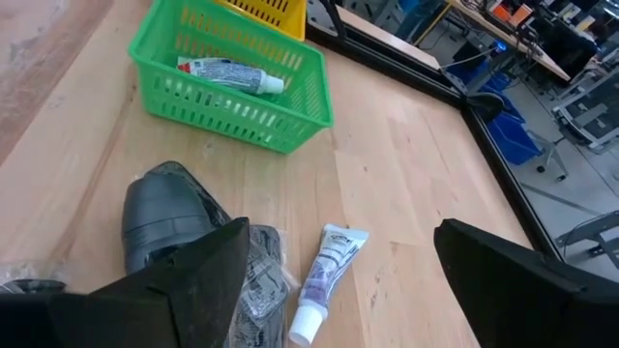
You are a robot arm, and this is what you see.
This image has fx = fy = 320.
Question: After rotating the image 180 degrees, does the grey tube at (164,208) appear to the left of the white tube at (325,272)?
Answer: no

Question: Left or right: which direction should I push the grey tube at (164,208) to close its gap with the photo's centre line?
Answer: right

